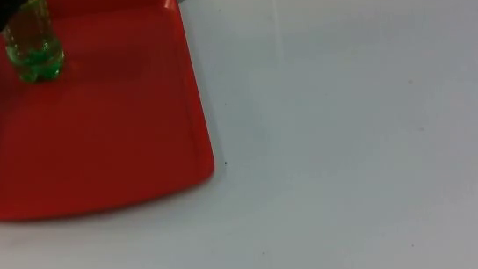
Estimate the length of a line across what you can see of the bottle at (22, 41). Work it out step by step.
Actual size ≈ 5.5 cm
Opposite edges: (6, 47), (53, 32)
Size in the image = √((53 - 6)² + (47 - 32)²) = 49 px
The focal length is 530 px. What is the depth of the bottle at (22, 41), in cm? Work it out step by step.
Distance from the camera = focal length × actual size / size in the image = 530 × 5.5 / 49 = 59.5 cm
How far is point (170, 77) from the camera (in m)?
0.616
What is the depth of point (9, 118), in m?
0.589
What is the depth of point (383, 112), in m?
0.557
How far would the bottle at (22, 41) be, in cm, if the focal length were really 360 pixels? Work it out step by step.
Distance from the camera = focal length × actual size / size in the image = 360 × 5.5 / 49 = 40.4 cm
